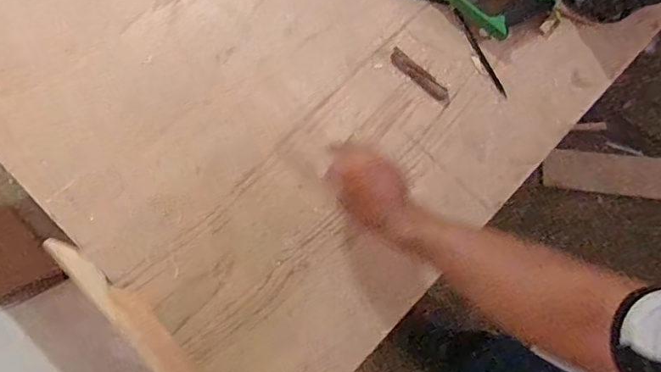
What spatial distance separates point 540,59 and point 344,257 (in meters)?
0.433

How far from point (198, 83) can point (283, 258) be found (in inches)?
11.19

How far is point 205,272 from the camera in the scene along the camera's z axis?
666mm

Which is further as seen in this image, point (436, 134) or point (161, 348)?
point (436, 134)

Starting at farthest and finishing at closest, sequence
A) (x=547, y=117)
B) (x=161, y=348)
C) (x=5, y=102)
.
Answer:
(x=547, y=117), (x=5, y=102), (x=161, y=348)

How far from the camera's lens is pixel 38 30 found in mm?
717

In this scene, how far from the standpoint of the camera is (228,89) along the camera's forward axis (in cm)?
73.1

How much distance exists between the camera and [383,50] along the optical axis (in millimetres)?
771

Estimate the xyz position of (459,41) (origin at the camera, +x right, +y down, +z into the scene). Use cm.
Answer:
(19.9, -22.3, 77.1)

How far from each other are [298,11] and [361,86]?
0.162 m

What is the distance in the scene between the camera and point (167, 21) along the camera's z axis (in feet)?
2.456

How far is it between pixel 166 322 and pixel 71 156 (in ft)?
0.881

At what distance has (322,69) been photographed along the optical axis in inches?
29.95

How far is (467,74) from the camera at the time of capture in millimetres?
757

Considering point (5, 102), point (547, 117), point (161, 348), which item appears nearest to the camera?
point (161, 348)

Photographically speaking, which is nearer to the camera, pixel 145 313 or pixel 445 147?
pixel 145 313

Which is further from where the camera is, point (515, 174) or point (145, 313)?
point (515, 174)

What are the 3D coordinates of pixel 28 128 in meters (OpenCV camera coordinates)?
(-0.415, -0.079, 0.691)

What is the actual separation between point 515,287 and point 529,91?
38.0cm

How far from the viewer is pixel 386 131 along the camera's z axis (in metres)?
0.734

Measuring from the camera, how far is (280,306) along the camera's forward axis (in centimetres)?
66.6

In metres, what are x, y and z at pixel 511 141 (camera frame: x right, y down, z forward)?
(0.268, -0.067, 0.743)

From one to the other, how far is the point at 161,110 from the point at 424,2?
1.423 feet
